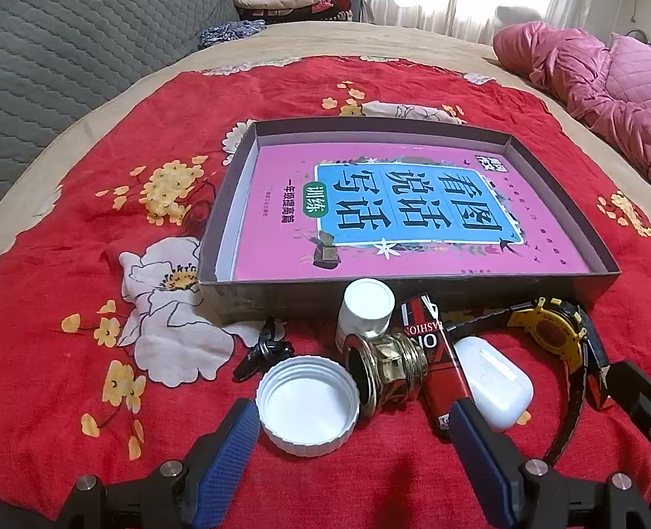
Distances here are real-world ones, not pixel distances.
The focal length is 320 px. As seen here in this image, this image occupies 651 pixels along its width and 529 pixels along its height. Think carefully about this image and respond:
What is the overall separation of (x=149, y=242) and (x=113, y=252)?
3.2cm

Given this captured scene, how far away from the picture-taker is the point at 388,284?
0.170m

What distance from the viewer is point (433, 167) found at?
1.001ft

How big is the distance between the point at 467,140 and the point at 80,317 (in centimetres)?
41.8

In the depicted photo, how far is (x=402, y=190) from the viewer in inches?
10.71

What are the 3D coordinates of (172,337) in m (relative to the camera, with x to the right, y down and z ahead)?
(-0.087, 0.038, 0.163)

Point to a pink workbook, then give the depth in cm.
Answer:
[402,214], 24.9 cm

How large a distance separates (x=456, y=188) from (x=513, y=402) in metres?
0.204

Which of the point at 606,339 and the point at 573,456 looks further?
the point at 606,339

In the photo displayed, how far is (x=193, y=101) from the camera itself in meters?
0.469

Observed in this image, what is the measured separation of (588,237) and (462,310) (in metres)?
0.157

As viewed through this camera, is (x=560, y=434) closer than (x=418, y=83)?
Yes

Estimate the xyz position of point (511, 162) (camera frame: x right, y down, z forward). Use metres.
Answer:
(0.216, -0.132, 0.325)

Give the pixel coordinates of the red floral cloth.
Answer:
(62, 246)

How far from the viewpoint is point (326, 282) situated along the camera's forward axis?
0.549 feet

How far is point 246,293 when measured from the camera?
0.172 m

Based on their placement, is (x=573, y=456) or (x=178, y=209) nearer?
(x=573, y=456)

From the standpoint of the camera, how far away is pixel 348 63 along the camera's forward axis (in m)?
0.588

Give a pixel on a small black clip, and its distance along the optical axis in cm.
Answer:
(263, 348), 17.0 cm

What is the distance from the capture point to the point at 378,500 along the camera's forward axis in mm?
118
